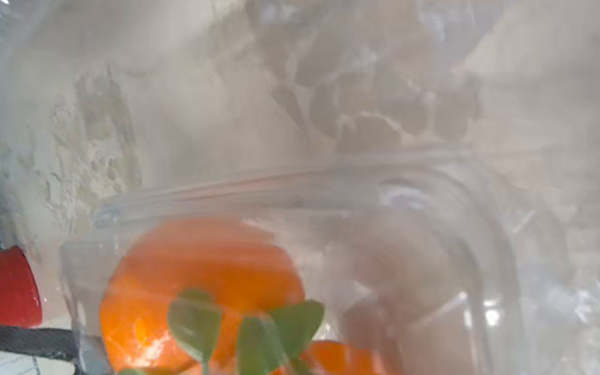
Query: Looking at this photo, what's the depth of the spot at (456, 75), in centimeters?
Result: Approx. 14.4 centimeters
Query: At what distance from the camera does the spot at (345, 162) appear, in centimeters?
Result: Approx. 18.2 centimeters
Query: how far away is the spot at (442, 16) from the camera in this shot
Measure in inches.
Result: Approx. 5.6 inches
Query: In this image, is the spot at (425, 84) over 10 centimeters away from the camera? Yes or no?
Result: Yes
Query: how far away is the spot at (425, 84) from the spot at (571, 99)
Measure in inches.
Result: Approx. 1.7 inches
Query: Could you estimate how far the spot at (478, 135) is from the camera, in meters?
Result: Approx. 0.143 meters
